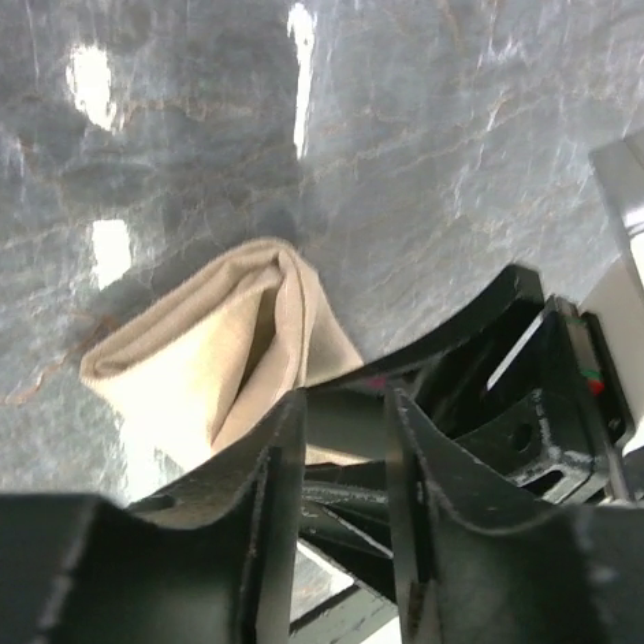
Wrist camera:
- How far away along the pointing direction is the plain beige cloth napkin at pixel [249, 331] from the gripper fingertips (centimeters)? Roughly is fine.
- 4 centimetres
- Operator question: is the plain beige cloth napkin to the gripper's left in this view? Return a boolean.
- True
